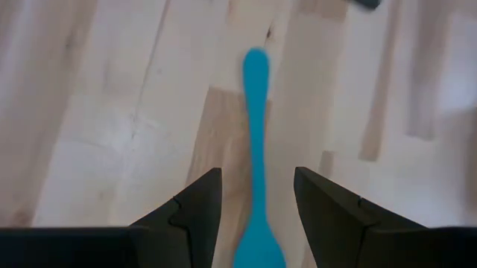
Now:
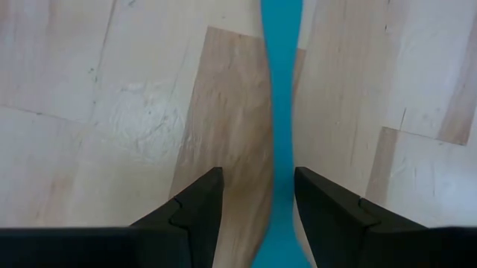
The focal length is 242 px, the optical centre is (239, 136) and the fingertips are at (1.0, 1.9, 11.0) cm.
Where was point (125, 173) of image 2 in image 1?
[151, 185]
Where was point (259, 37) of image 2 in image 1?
[241, 92]
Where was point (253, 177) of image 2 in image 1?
[238, 186]
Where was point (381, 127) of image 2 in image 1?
[323, 151]
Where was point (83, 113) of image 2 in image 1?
[122, 143]
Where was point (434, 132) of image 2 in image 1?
[357, 154]
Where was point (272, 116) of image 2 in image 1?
[250, 144]
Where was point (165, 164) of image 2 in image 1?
[178, 178]
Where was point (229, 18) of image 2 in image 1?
[222, 80]
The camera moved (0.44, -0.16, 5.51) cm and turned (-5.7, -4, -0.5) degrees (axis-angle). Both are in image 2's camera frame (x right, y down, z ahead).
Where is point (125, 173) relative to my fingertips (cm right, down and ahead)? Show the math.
Match in image 1: (151, 185)
Lens distortion: small
Corrected for the turn = (151, 185) rotated by (5.7, 4, 0.5) degrees = (171, 159)
Shift in x = 171 − 125 = 46 px
Pixels from centre = 171 − 239 = -68 px
Depth = (focal length × move right − pixels from centre × move ahead) ÷ shift = (242 × 0.44 − (-68) × 5.51) ÷ 46 = (106.48 − (-374.68)) ÷ 46 = 481.16 ÷ 46 = 10.5 cm
Right of the camera = (x − centre x) × depth ÷ focal length = (125 − 239) × 10.5 ÷ 242 = -4.9 cm
Down from the camera = (y − centre y) × depth ÷ focal length = (173 − 136) × 10.5 ÷ 242 = 1.6 cm
Offset = (right, down, depth) − fingertips = (-4.9, 1.6, 10.5) − (1.0, 1.9, 11.0) = (-5.9, -0.3, -0.5) cm
Between the fingers? no
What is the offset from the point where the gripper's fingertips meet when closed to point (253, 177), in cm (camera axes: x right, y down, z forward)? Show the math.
Match in image 1: (238, 186)
Lens distortion: small
Corrected for the turn = (238, 186) rotated by (5.7, 4, 0.5) degrees = (254, 161)
Shift in y = 161 − 177 = -16 px
Pixels from centre = 161 − 136 = 25 px
Depth = (focal length × move down − pixels from centre × move ahead) ÷ shift = (242 × (-0.16) − 25 × 5.51) ÷ (-16) = (-38.72 − 137.75) ÷ (-16) = -176.47 ÷ (-16) = 11.0 cm
Right of the camera = (x − centre x) × depth ÷ focal length = (253 − 239) × 11.0 ÷ 242 = 0.6 cm
Down from the camera = (y − centre y) × depth ÷ focal length = (177 − 136) × 11.0 ÷ 242 = 1.9 cm
Offset = (right, down, depth) − fingertips = (0.6, 1.9, 11.0) − (1.0, 1.9, 11.0) = (-0.4, 0.0, 0.0) cm
Between the fingers? yes
